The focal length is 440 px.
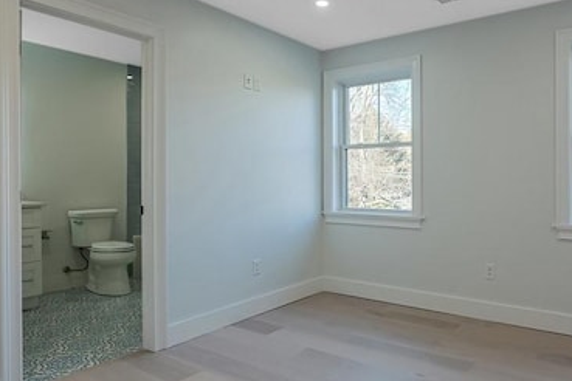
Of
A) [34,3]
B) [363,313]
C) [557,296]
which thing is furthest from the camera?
[363,313]

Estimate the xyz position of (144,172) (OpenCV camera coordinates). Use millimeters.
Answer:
(-930, -118, 3132)

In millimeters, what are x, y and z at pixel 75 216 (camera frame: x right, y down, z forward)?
(-2131, 268, 4859)

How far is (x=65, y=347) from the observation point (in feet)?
10.5

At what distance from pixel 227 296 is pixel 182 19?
6.84 feet

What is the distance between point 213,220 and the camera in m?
3.46

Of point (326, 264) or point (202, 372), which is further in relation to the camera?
point (326, 264)

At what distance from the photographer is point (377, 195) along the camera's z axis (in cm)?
429

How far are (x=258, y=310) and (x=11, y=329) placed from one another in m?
1.82

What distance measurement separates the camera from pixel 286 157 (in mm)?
4097

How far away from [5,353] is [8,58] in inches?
59.0

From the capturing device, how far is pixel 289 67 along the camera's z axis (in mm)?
4113

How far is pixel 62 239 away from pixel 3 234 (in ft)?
8.81

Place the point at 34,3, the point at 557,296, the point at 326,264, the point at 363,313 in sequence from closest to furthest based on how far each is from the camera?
the point at 34,3, the point at 557,296, the point at 363,313, the point at 326,264

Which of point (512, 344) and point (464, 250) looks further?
point (464, 250)

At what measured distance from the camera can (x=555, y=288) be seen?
310cm

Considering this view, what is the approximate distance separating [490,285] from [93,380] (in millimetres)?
2870

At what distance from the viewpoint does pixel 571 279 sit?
3030mm

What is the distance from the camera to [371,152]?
4318mm

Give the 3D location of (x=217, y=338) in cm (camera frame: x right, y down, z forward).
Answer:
(-47, 107, 328)

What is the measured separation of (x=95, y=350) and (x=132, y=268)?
217 cm

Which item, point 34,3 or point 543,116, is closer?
point 34,3

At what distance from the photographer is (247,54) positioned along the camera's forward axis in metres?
3.70
